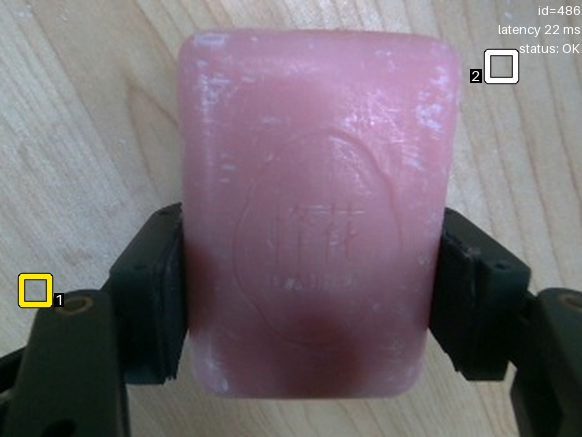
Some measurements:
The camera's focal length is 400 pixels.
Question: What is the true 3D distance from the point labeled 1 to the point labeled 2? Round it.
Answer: I'd say 13 centimeters.

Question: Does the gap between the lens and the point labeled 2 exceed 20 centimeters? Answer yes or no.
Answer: no

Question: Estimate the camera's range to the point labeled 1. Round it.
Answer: Depth: 10 centimeters.

